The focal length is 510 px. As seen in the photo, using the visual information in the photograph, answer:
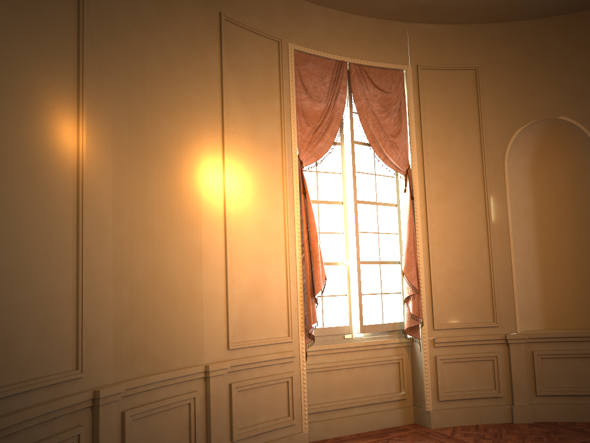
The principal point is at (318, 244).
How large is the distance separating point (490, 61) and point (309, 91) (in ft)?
7.02

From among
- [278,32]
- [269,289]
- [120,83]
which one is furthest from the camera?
[278,32]

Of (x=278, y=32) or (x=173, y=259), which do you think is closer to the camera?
(x=173, y=259)

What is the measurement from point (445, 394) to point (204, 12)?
164 inches

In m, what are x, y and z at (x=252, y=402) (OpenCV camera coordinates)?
(-0.54, 1.29, 4.20)

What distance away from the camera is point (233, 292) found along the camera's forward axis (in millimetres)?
4155

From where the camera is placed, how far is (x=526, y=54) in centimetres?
555

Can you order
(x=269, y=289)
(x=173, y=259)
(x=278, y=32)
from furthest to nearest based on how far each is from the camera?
(x=278, y=32) → (x=269, y=289) → (x=173, y=259)

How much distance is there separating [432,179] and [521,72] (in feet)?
5.07

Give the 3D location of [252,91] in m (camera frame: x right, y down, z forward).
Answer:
(-0.58, -1.36, 4.52)

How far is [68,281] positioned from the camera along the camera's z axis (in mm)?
2823

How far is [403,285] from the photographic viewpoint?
214 inches

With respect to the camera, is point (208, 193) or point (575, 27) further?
point (575, 27)

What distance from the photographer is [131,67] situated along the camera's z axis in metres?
3.47

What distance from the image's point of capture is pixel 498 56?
5579 mm

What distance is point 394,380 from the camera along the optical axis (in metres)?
5.30

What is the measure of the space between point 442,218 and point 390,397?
192cm

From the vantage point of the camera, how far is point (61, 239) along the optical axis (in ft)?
9.16

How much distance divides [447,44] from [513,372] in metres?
3.55

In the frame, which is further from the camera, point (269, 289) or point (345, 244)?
point (345, 244)

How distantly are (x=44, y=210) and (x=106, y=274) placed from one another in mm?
590

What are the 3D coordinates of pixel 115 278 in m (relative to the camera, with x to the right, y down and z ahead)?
(-1.27, 0.21, 3.19)

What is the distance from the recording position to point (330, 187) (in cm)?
522
